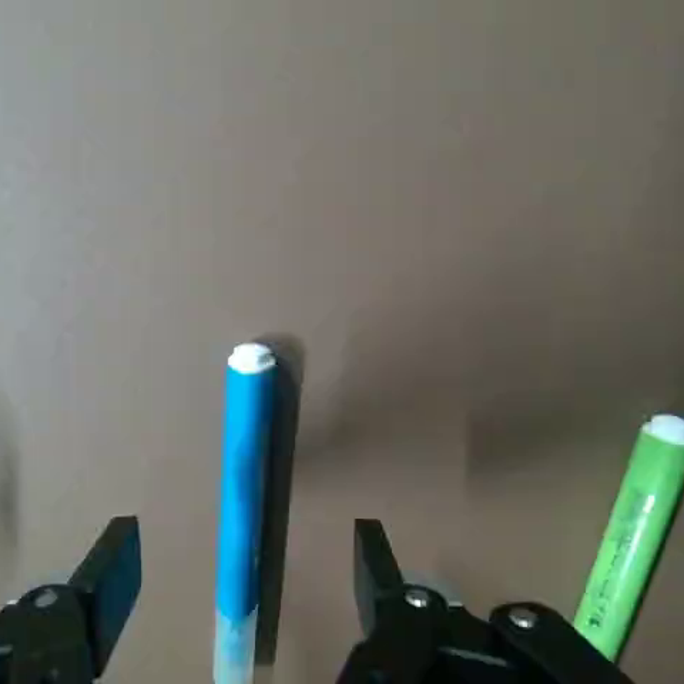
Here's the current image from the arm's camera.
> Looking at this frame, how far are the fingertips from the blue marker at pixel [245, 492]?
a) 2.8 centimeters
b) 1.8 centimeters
a) 2.8 centimeters
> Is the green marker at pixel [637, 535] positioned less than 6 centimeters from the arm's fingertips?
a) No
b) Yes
a) No
